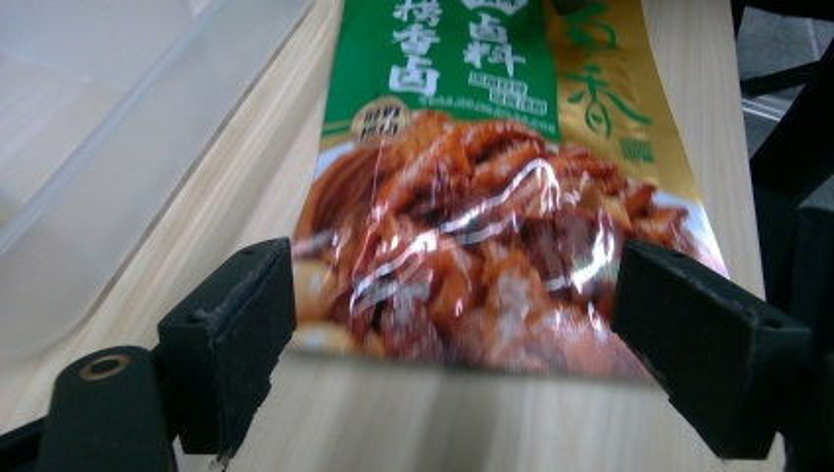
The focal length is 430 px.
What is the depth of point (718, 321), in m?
0.068
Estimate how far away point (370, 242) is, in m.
0.151
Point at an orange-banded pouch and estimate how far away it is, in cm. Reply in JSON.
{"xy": [502, 158], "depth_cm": 17.1}
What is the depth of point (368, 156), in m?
0.167
